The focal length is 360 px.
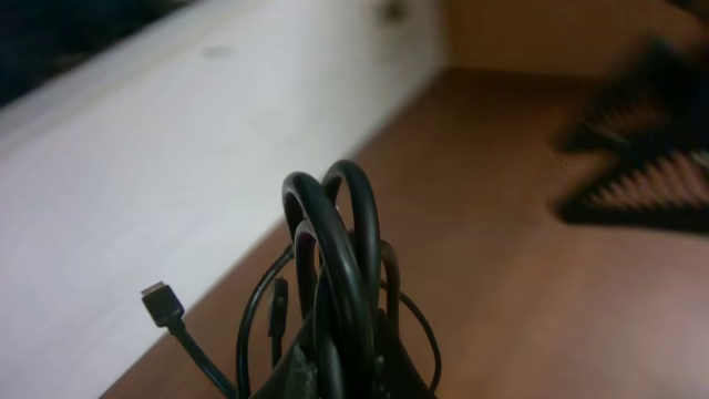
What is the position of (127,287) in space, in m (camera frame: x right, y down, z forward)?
(-0.355, 0.136, 0.556)

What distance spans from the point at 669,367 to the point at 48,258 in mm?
761

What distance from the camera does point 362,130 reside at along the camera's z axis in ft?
2.804

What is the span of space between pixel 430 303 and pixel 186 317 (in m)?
0.430

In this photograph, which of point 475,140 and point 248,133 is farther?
point 475,140

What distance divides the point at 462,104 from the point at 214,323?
0.699m

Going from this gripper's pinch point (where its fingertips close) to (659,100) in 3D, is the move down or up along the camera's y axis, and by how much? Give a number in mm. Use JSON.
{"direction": "up", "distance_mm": 90}

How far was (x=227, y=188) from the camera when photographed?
0.636m

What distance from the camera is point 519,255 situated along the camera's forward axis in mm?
535

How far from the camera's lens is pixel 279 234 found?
717 millimetres

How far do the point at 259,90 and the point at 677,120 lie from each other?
0.591m

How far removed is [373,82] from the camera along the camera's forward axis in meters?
0.835

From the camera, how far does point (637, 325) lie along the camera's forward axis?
1.399 feet

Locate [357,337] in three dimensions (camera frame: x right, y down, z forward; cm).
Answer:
(0.0, 2.9, 7.5)

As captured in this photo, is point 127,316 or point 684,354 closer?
point 684,354

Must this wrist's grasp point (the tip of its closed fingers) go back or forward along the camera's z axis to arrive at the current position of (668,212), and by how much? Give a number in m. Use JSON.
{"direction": "forward", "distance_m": 0.062}

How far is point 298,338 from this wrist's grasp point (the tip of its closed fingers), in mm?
24

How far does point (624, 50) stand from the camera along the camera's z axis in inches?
28.00

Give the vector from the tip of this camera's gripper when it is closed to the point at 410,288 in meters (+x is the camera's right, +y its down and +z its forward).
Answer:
(0.085, 0.102, 0.455)

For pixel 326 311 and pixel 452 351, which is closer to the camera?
pixel 326 311

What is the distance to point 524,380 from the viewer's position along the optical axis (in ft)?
1.380

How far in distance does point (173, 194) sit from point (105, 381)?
1.057 feet

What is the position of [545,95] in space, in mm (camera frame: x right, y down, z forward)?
(415, -228, 780)

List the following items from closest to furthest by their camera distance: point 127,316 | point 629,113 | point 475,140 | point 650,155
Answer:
point 650,155, point 629,113, point 127,316, point 475,140

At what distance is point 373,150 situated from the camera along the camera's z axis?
821 mm

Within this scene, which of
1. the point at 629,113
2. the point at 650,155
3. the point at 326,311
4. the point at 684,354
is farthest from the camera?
the point at 684,354

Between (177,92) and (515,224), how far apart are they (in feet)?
1.829
